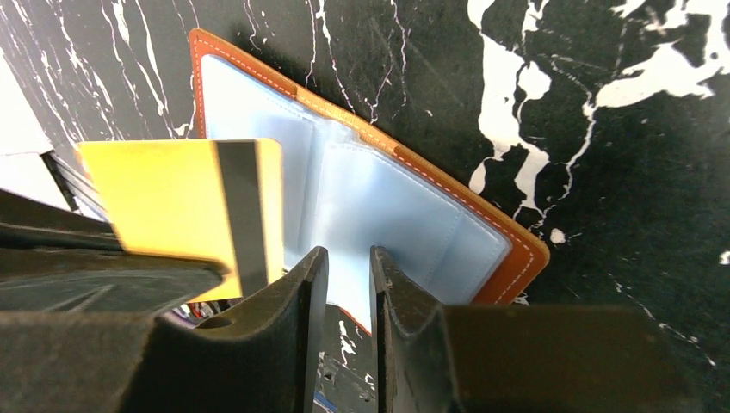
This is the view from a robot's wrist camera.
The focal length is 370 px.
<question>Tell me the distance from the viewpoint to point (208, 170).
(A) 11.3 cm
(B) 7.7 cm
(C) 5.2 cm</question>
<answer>A</answer>
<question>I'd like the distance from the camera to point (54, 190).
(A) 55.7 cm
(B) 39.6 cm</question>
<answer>A</answer>
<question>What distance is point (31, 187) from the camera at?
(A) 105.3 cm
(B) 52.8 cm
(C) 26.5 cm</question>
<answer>B</answer>
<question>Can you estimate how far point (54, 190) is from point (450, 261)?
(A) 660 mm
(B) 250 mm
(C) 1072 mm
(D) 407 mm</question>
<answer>A</answer>
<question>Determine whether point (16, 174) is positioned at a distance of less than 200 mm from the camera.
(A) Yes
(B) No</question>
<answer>B</answer>
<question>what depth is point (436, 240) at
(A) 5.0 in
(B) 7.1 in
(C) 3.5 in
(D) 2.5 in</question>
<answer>A</answer>
